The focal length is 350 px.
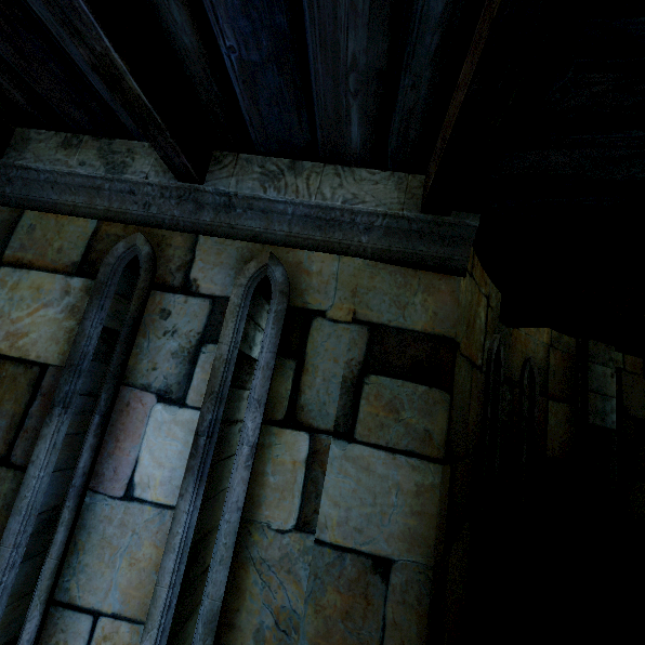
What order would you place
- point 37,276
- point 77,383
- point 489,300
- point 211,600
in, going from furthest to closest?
point 489,300
point 37,276
point 77,383
point 211,600

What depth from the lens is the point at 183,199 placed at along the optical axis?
2.44 meters

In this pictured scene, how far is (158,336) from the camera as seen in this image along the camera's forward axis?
91.6 inches

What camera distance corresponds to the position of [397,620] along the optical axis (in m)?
1.88

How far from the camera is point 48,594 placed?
1.97m

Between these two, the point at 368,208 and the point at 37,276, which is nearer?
the point at 368,208

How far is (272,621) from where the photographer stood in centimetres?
190

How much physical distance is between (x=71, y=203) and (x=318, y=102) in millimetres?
1986

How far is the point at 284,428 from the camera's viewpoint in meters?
2.13

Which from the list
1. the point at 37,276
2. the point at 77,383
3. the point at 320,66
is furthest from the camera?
the point at 37,276

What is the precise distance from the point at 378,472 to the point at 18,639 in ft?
7.21

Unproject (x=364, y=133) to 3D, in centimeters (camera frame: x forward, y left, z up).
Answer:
(203, -25, 112)

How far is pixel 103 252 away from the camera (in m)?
2.50

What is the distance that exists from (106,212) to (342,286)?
184 centimetres

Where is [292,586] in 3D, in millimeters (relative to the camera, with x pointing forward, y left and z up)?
(1933, 162, -1449)

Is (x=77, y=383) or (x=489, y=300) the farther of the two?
(x=489, y=300)

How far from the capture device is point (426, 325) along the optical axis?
2.24m

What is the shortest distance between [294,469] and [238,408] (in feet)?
2.13

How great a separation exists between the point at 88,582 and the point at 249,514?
980 mm

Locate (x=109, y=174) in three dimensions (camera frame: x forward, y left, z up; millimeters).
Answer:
(2446, 1500, 1046)

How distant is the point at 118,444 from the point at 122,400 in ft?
0.86

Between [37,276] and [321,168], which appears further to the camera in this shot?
[37,276]

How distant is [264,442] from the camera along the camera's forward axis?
2122 millimetres
